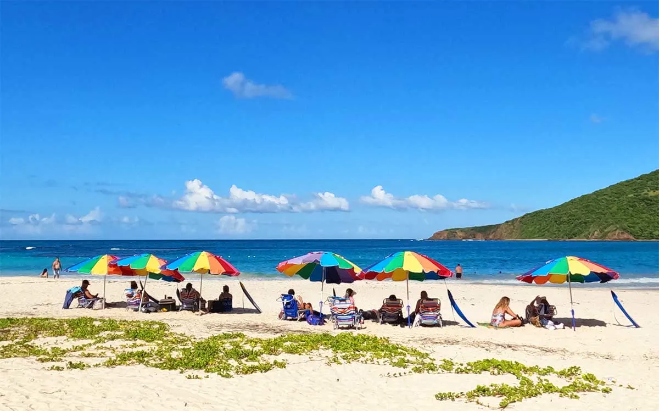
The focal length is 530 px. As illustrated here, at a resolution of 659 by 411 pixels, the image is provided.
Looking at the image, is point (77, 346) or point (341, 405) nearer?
point (341, 405)

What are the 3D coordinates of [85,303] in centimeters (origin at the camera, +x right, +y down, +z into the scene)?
(-819, 327, 1773)

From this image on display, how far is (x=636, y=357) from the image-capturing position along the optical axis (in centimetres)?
1123

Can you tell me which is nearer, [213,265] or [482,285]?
[213,265]

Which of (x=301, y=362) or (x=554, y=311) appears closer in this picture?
(x=301, y=362)

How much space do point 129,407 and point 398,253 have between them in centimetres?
853

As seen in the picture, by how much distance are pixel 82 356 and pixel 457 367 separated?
7.20 meters

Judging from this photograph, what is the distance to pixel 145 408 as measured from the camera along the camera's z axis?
7.39 meters

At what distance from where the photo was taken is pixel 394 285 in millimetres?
30172

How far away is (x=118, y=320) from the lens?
49.9ft

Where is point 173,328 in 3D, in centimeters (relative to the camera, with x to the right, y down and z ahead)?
(-409, 323, 1384)

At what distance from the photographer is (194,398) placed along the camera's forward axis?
309 inches

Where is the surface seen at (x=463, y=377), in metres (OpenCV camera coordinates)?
(2.33, 2.99, 9.22)

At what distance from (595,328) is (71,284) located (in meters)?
26.2

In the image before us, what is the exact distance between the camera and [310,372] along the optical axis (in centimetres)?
939

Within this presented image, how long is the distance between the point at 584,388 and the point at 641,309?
42.5 ft

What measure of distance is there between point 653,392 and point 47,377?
387 inches

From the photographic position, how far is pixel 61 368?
9.25 m

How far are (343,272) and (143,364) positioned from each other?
7.88 metres

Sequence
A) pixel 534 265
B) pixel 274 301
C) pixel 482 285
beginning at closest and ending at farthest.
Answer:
pixel 274 301 < pixel 482 285 < pixel 534 265

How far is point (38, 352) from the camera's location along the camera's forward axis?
10.4 meters

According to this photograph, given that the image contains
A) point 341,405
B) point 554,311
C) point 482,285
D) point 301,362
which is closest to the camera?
point 341,405

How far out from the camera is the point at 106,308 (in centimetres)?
1808
